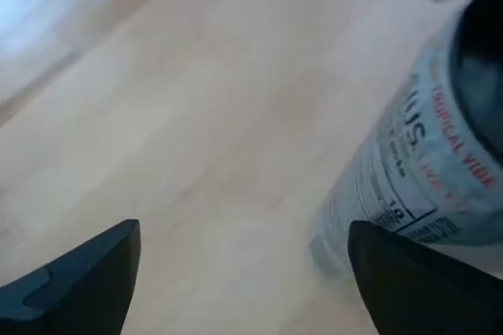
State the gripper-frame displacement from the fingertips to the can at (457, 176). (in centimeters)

Right 4.0 cm; up 2.8 cm; back 2.6 cm.

